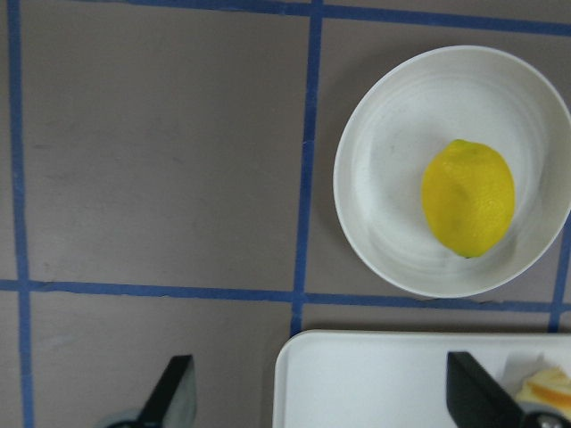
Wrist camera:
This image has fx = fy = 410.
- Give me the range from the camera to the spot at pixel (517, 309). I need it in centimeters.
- The depth is 37.7cm.
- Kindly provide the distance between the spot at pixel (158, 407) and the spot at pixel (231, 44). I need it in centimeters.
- Roughly 28.6cm in a straight line.
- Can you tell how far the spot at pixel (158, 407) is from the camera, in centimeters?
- Around 11.4cm.
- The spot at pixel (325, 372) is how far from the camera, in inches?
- I'd estimate 14.8in.
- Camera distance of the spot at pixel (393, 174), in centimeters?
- 34.7cm from the camera.
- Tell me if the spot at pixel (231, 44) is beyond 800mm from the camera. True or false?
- false
